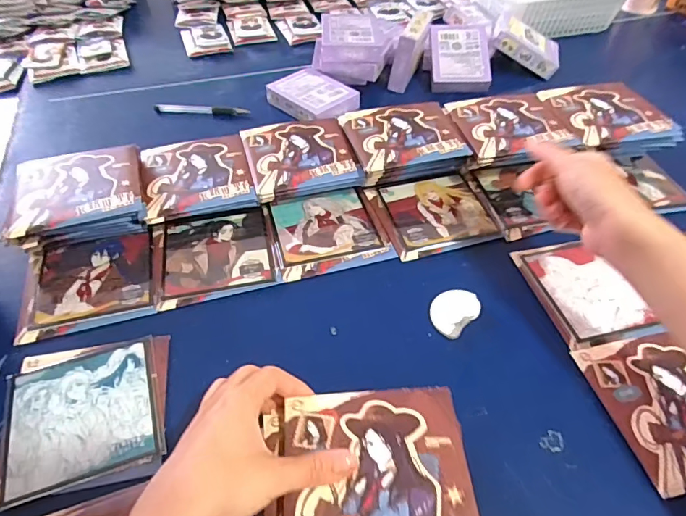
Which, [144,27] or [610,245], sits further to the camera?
[144,27]

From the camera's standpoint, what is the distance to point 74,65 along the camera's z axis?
765mm

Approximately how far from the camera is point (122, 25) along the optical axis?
87.7 centimetres

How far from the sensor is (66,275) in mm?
464

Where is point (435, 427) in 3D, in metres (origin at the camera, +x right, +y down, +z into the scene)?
(0.063, 0.115, 0.325)

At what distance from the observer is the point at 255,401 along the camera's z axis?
12.00 inches

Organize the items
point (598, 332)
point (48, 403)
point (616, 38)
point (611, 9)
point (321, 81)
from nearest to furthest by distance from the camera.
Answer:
point (48, 403) → point (598, 332) → point (321, 81) → point (611, 9) → point (616, 38)

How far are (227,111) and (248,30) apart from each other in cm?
25.5

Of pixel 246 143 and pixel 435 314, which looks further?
pixel 246 143

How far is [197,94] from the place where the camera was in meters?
0.725

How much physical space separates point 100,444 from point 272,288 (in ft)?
0.615

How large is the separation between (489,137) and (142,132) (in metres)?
0.457

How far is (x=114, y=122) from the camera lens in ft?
2.166

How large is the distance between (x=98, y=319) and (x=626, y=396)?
0.450 m

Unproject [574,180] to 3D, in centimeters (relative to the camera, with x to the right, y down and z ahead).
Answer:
(18.3, -6.2, 37.8)

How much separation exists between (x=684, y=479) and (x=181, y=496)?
1.106 ft

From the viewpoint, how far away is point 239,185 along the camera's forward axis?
1.672 ft

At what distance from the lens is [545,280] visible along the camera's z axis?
459 millimetres

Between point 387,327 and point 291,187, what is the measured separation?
183mm

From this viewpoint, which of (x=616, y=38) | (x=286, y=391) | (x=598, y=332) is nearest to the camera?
(x=286, y=391)

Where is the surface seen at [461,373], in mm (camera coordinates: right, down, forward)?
(98, 95, 395)

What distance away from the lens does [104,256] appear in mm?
481

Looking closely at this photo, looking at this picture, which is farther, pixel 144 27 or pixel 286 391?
pixel 144 27
